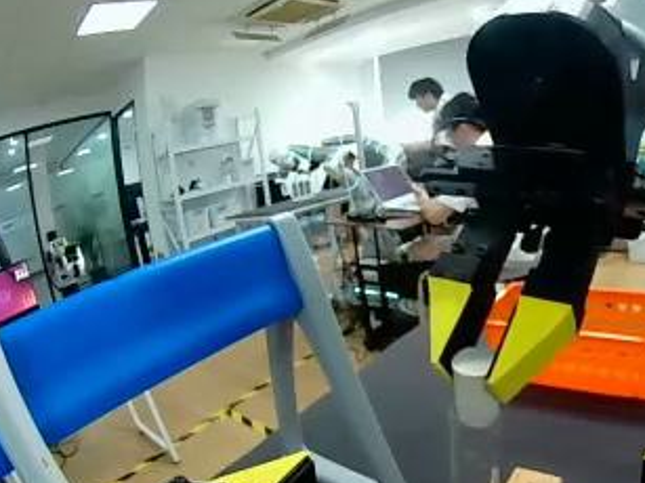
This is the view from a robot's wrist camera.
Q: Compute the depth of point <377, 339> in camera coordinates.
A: roughly 2.478 m
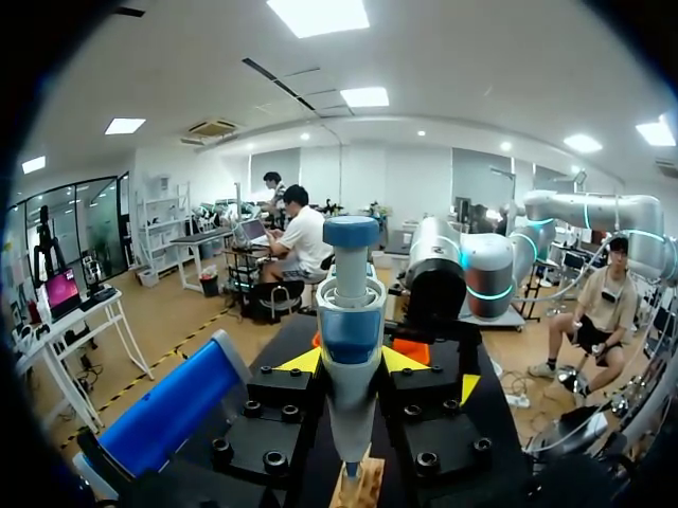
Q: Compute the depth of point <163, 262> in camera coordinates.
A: roughly 3.174 m
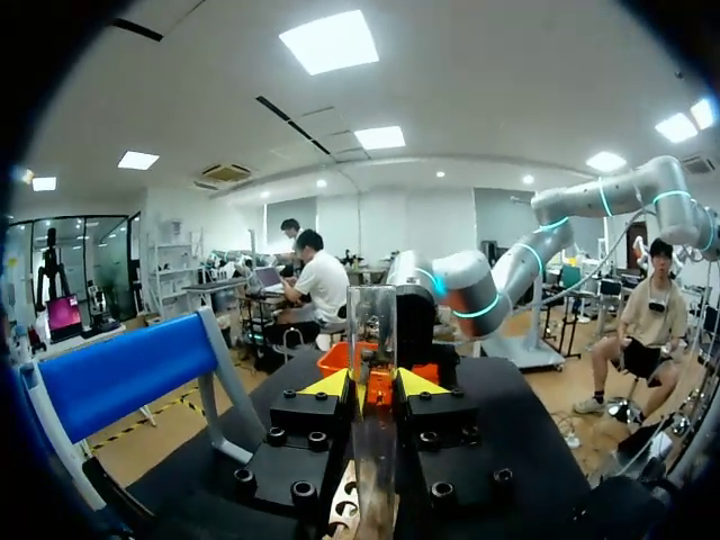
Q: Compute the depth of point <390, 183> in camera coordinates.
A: roughly 4.741 m
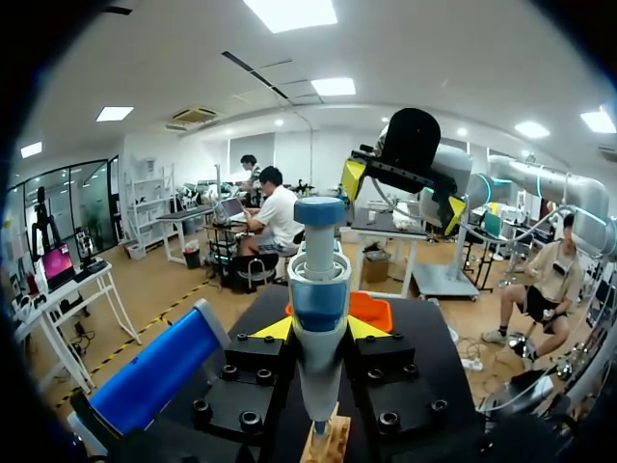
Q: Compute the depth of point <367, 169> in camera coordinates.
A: roughly 0.231 m
